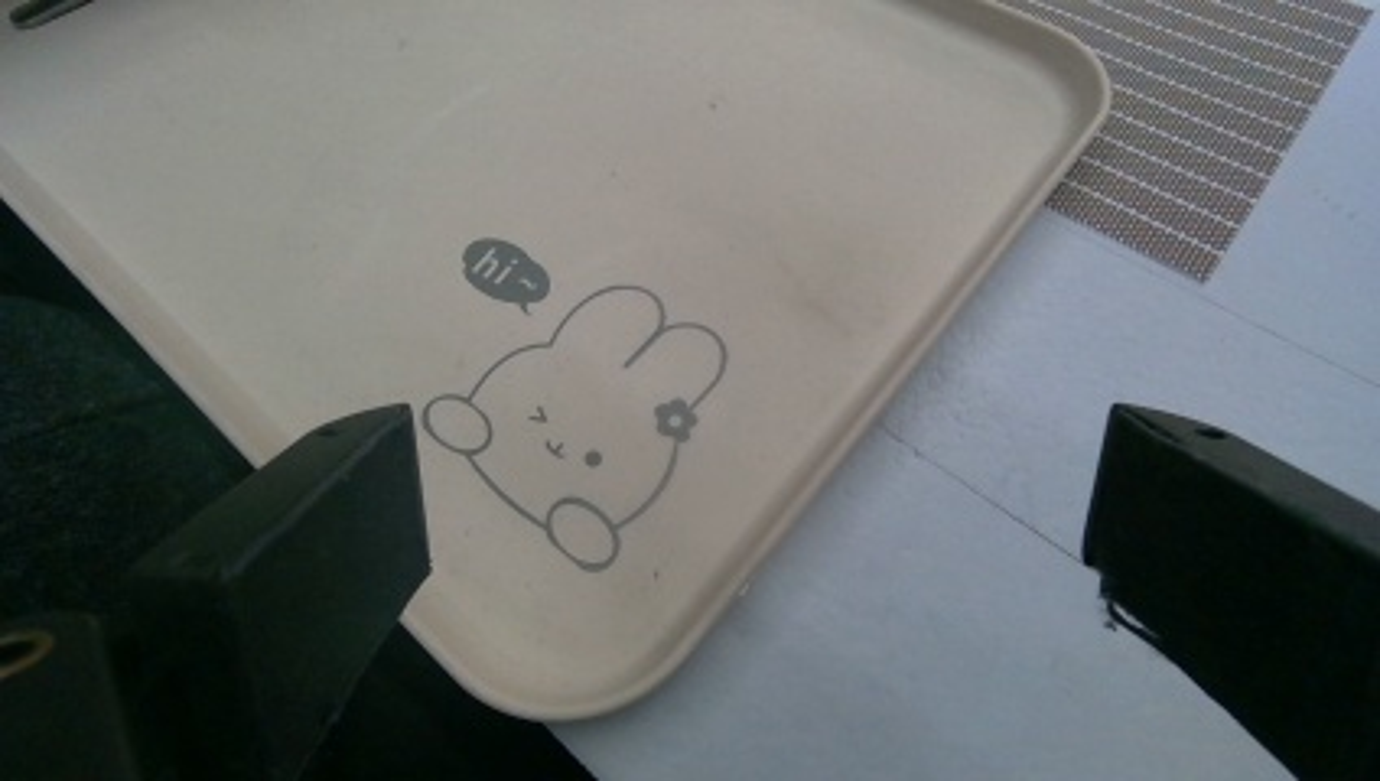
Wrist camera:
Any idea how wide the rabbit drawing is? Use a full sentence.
Side to side, the width of the rabbit drawing is about 67 mm.
